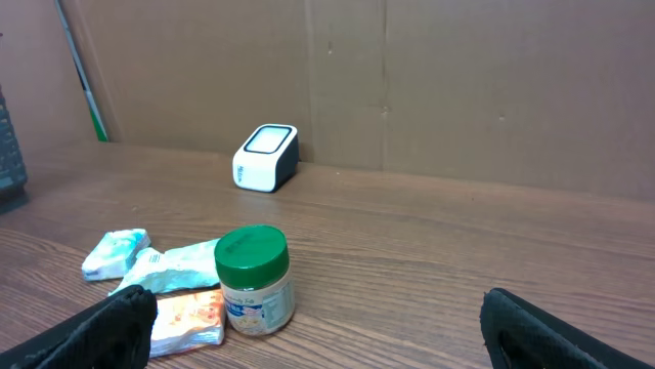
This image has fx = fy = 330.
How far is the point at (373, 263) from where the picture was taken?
0.399 m

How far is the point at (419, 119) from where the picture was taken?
0.586 m

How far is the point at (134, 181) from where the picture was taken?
0.659 m

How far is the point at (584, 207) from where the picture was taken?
0.489 m

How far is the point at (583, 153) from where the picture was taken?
0.508 m

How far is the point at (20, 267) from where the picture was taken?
0.425 m

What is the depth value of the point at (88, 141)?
0.940 m

